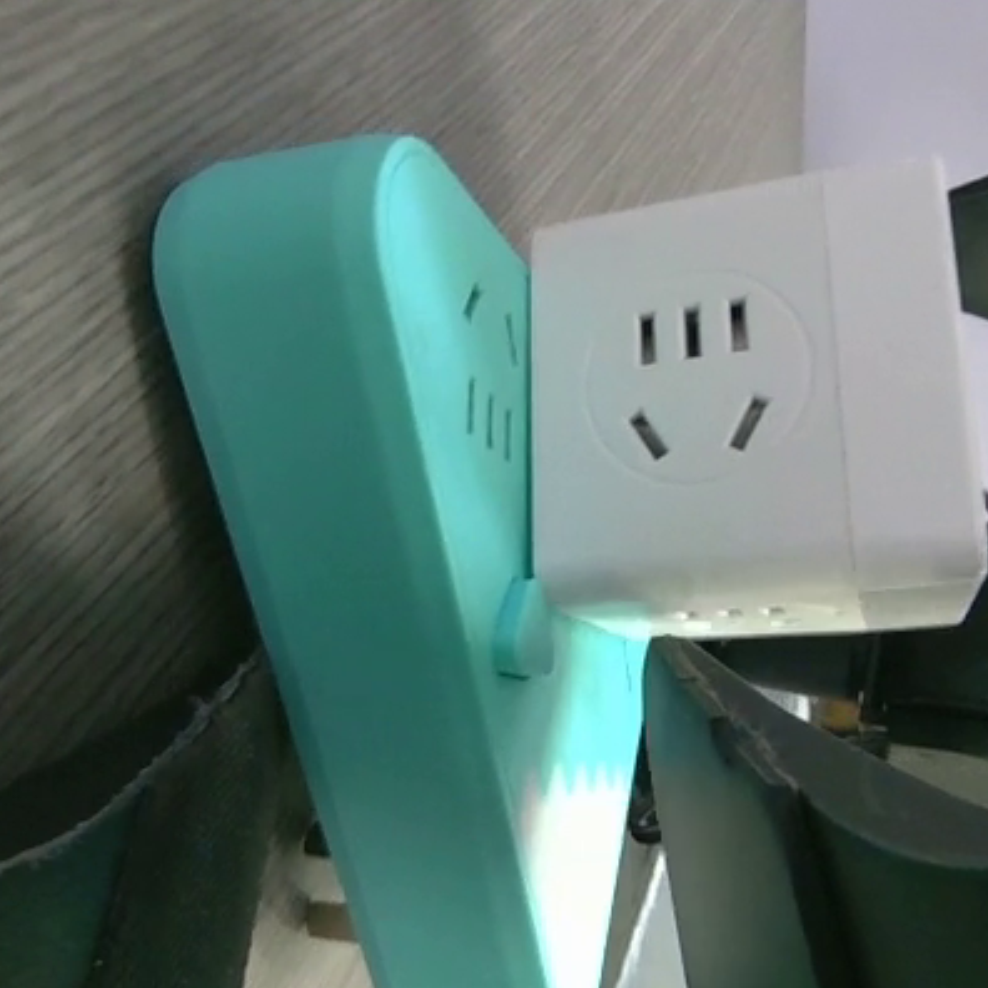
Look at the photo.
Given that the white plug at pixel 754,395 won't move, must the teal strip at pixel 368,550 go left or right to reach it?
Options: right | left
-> right
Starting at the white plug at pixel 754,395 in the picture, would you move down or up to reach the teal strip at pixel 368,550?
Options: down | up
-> down
